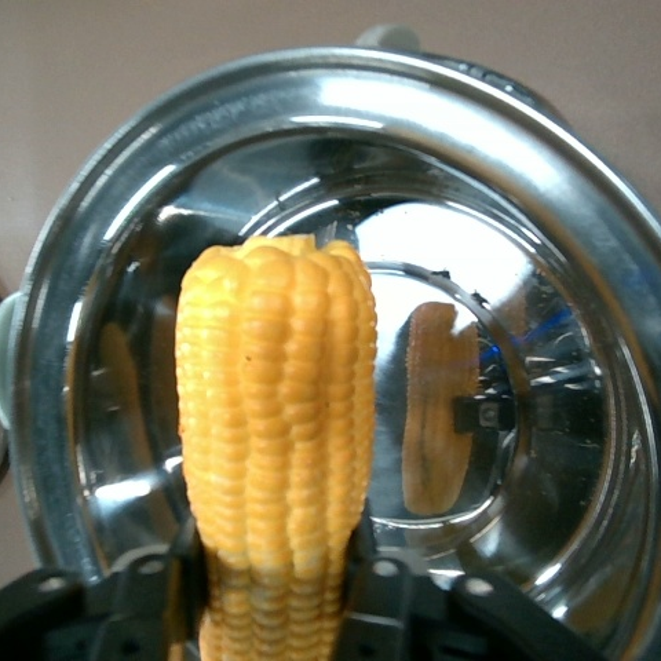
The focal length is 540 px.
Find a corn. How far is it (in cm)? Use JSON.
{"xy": [276, 317], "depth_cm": 10.8}
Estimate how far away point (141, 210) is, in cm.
18.8
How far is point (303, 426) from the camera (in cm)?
11.5
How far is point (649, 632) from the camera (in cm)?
13.0
